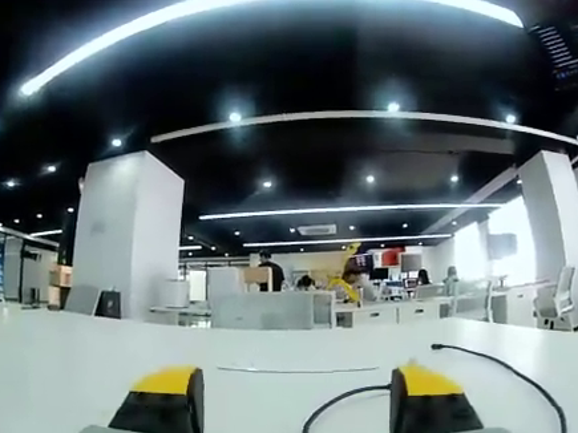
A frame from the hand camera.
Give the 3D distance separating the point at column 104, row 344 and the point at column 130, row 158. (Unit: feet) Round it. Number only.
10

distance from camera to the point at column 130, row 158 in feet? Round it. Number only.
10

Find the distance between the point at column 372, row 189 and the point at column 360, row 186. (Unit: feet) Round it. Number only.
1

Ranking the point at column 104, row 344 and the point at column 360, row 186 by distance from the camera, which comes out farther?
point at column 360, row 186

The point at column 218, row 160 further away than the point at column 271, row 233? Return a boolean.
False

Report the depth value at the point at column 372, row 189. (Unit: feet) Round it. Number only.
17

